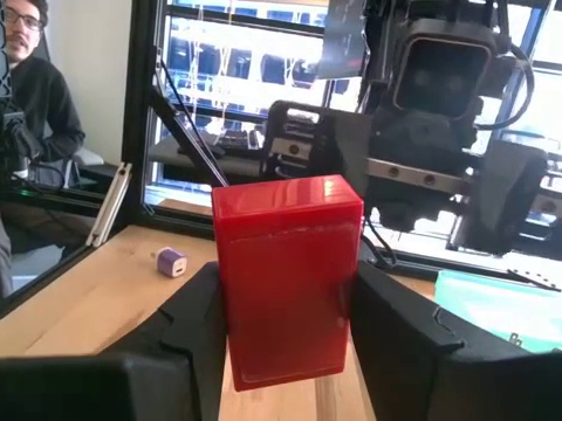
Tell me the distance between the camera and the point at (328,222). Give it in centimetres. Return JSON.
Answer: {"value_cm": 8.7}
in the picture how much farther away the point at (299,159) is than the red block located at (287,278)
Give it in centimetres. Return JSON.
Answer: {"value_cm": 14.6}
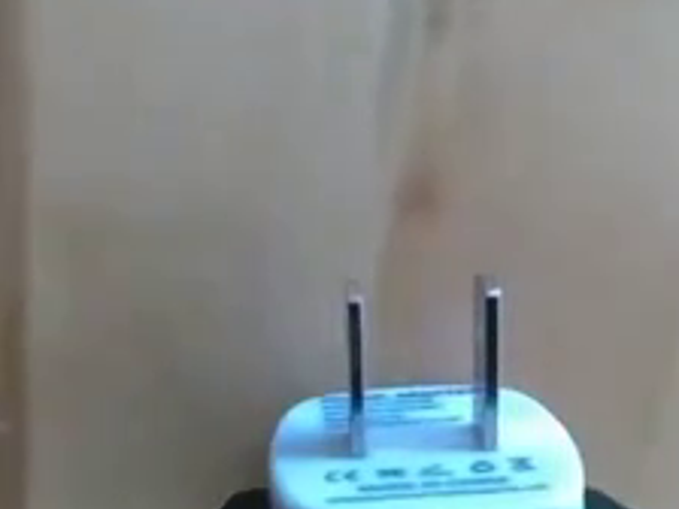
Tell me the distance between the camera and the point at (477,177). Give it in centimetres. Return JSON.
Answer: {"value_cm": 10.9}
